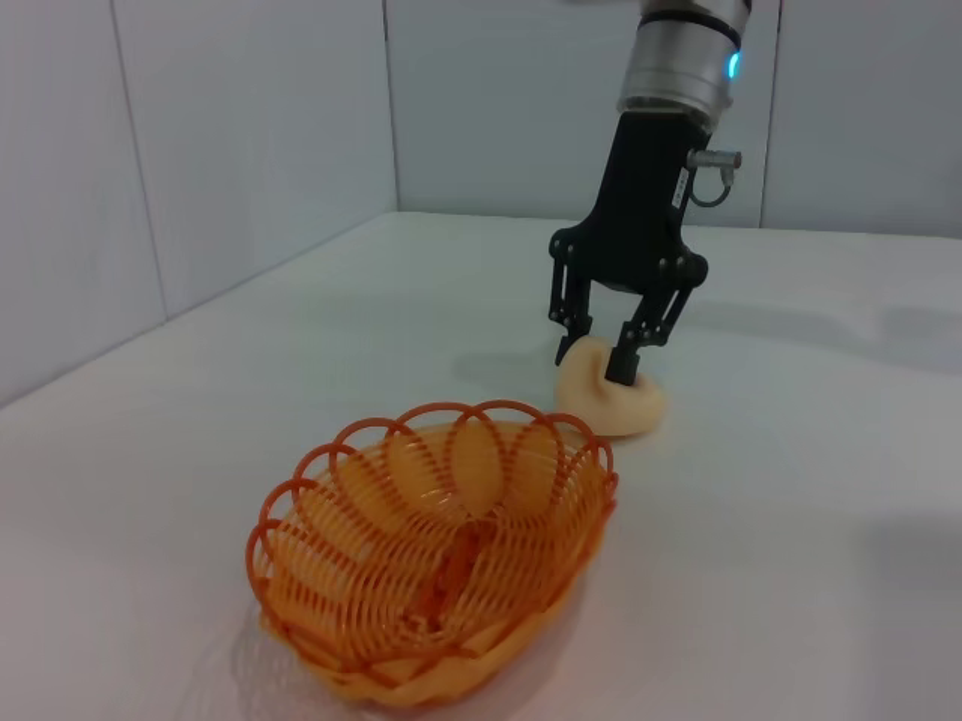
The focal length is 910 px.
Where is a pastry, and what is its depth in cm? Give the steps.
Position in the image: (627, 406)
Edges: (561, 362), (658, 424)
Span in pixels = sqrt((658 - 561)**2 + (424 - 362)**2) = 115 px
Real span ~ 6.5 cm
Depth = focal length * real span / span in pixels = 910 * 6.5 / 115 = 51.4 cm
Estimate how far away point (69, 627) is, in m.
0.368
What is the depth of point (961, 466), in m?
0.467
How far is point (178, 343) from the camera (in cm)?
64.9
